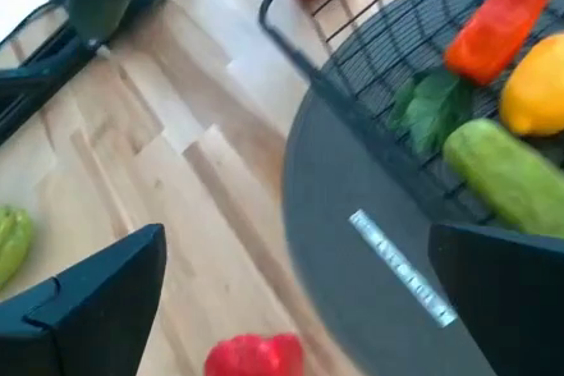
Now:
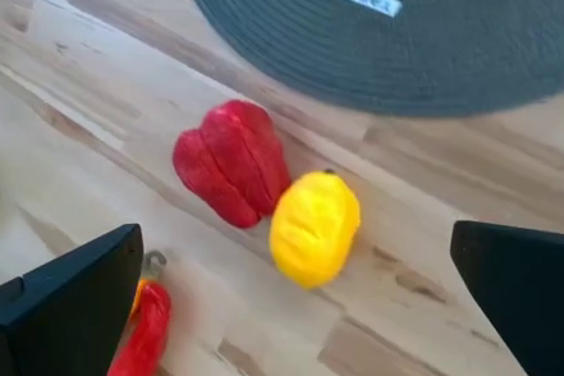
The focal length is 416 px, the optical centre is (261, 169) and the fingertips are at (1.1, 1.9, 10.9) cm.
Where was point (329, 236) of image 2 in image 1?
out of view
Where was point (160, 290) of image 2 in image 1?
out of view
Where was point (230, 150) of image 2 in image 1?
out of view
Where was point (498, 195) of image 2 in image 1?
out of view
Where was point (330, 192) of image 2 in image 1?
out of view
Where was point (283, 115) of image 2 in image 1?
[315, 353]
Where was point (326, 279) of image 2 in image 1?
out of view
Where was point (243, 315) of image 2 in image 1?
out of view
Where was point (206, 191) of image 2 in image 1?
out of view
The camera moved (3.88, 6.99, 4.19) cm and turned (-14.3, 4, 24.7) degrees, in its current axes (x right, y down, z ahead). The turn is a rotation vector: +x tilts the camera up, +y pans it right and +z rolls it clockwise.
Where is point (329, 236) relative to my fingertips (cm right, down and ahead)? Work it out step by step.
In image 1: out of view, so can't triangulate
Depth ~ 22.4 cm
Right of the camera = (x - centre x) * depth / focal length = (329 - 261) * 22.4 / 416 = 3.7 cm
Down from the camera = (y - centre y) * depth / focal length = (236 - 169) * 22.4 / 416 = 3.6 cm
Offset = (right, down, depth) - fingertips = (3.7, 3.6, 22.4) - (1.1, 1.9, 10.9) = (2.6, 1.7, 11.5) cm
Between the fingers? no
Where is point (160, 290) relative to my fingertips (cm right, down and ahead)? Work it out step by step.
In image 1: out of view, so can't triangulate
Depth ~ 30.2 cm
Right of the camera = (x - centre x) * depth / focal length = (160 - 261) * 30.2 / 416 = -7.3 cm
Down from the camera = (y - centre y) * depth / focal length = (290 - 169) * 30.2 / 416 = 8.8 cm
Offset = (right, down, depth) - fingertips = (-7.3, 8.8, 30.2) - (1.1, 1.9, 10.9) = (-8.4, 6.9, 19.3) cm
Between the fingers? no
